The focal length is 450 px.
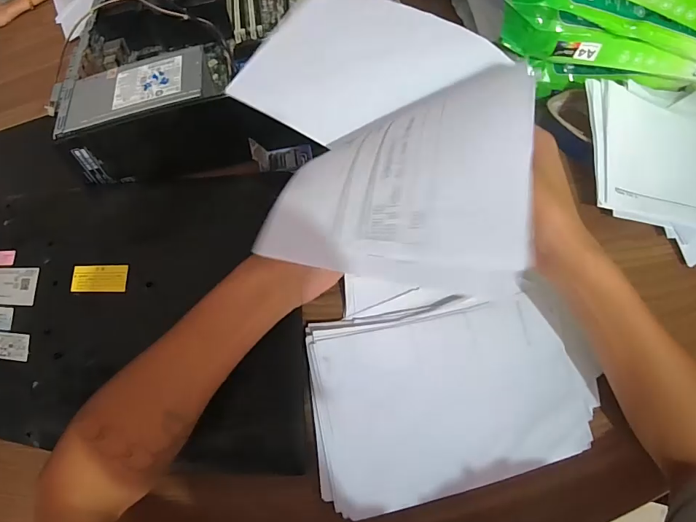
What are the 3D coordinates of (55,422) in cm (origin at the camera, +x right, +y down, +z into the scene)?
(-25.9, 14.9, 31.8)

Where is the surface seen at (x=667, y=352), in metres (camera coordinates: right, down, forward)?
(0.239, 0.073, 0.268)

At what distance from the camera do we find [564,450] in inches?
12.79

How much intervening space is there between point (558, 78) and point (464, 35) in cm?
19.3

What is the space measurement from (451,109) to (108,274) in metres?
0.317

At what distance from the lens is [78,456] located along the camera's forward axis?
249 millimetres

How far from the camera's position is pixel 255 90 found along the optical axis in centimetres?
34.8

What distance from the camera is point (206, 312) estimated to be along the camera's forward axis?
295mm

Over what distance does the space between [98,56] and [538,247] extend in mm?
542

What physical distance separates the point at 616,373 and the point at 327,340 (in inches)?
9.58

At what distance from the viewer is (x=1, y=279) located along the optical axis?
0.360m

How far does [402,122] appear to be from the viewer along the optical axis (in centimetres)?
27.9

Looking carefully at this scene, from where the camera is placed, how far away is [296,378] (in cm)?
35.9

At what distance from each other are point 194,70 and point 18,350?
315 millimetres

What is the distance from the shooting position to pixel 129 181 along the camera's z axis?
40.2 cm

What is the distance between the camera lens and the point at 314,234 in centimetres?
25.6

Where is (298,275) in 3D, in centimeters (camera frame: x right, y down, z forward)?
(-3.5, 1.0, 31.7)

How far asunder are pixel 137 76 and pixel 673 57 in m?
0.609
